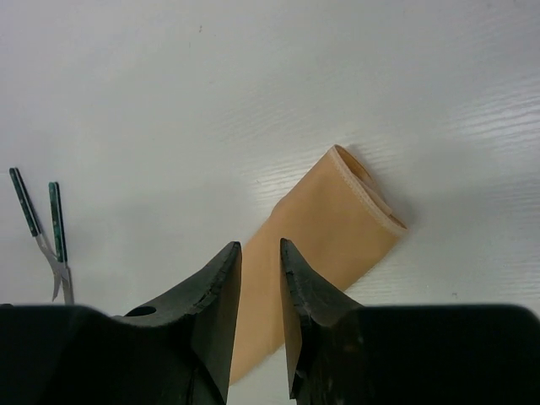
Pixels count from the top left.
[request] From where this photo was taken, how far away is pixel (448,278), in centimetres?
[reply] about 23.5 cm
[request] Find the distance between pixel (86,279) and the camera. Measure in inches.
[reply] about 17.9 in
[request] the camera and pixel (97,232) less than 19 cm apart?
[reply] no
